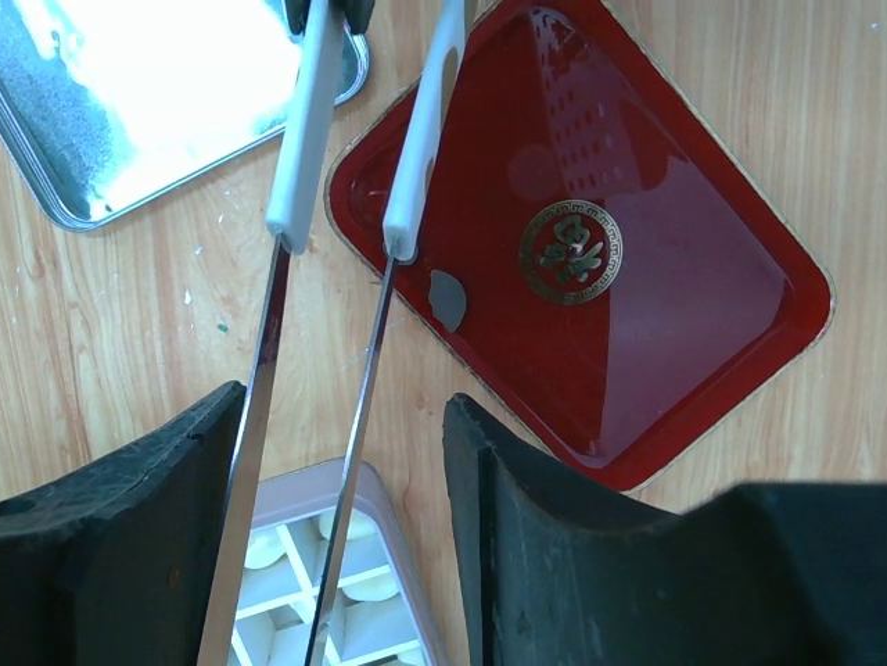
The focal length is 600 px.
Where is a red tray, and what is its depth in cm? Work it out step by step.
Position in the image: (646, 285)
Edge pixels: (449, 345), (707, 130)
Size in the image = sqrt((707 - 449)^2 + (345 - 130)^2) = 336 px
True size: about 16.8 cm
Distance from the camera = focal length * true size / size in the image = 600 * 16.8 / 336 = 30.0 cm
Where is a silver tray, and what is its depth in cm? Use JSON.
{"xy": [132, 89], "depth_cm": 30.2}
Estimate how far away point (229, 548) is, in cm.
13.1
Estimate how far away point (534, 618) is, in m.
0.07
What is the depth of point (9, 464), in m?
0.34
